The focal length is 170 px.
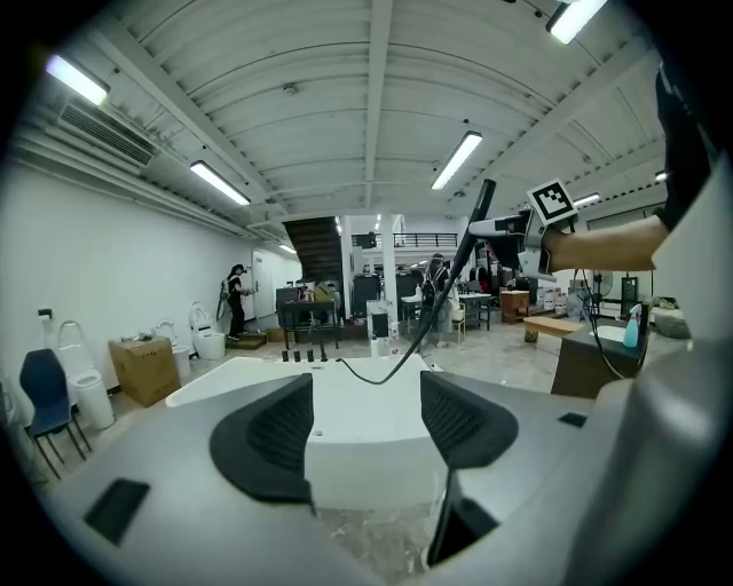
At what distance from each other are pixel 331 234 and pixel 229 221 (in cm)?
230.7

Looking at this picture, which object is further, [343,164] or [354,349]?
[354,349]

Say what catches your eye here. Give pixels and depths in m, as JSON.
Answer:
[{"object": "hall", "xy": [235, 301], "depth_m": 3.144}]

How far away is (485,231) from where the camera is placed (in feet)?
0.876

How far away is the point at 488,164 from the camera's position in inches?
75.56

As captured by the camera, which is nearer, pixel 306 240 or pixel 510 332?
pixel 510 332

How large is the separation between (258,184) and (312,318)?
7.852ft

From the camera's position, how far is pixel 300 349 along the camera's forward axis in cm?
286.5

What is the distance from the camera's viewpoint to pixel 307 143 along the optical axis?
5.343ft

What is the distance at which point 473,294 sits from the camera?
3.461 metres

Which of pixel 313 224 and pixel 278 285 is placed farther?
pixel 278 285

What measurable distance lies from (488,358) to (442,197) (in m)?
3.083

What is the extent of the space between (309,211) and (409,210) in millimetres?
2052

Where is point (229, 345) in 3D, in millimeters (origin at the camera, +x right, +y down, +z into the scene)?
(-2687, 1040, 2807)

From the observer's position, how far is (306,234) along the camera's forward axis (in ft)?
13.296

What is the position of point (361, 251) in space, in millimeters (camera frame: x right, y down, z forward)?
(-126, -1139, 4656)

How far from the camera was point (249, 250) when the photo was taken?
13.423 ft

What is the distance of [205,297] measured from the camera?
2.591 meters
